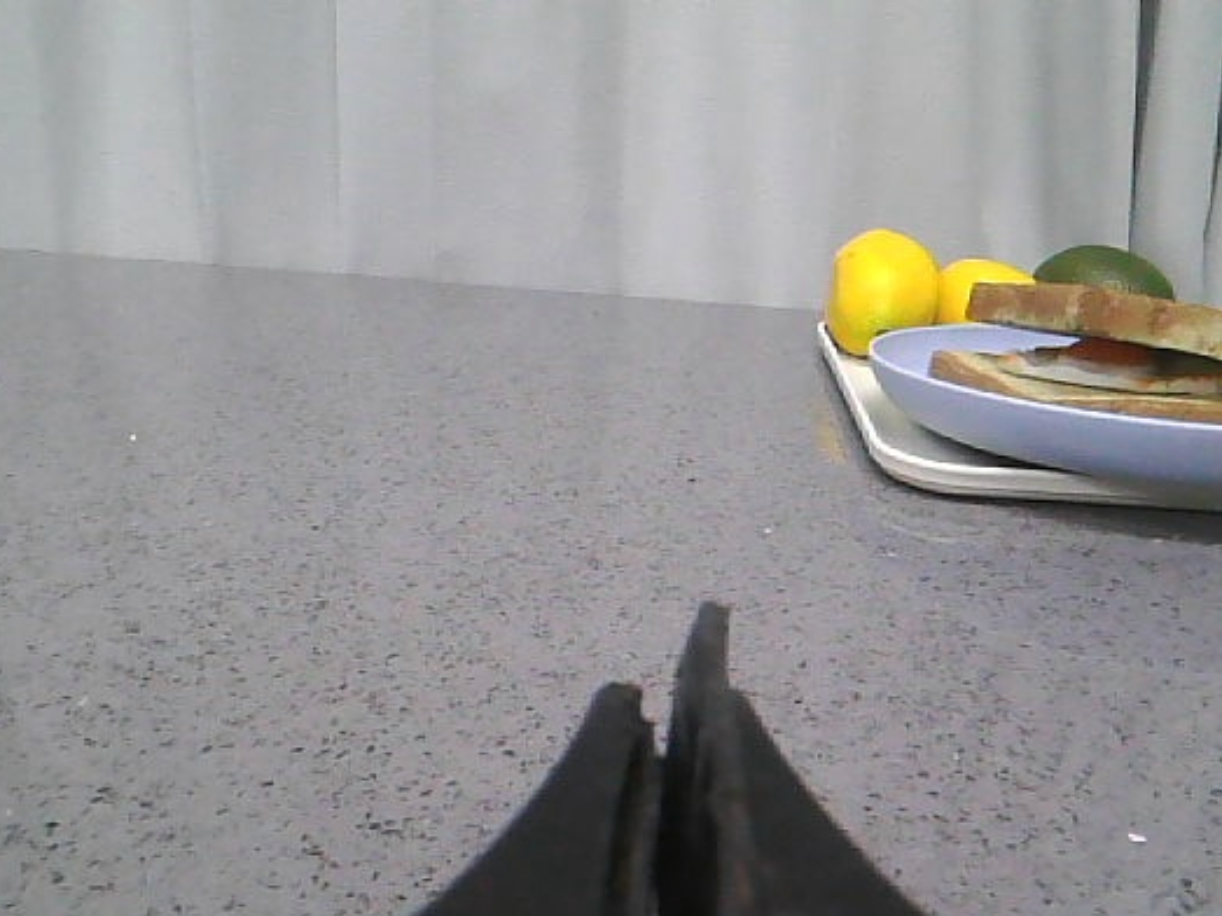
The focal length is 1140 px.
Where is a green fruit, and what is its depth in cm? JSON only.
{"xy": [1104, 267], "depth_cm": 63.9}
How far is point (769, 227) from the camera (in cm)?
76.4
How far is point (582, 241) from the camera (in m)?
0.766
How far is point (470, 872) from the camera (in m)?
0.082
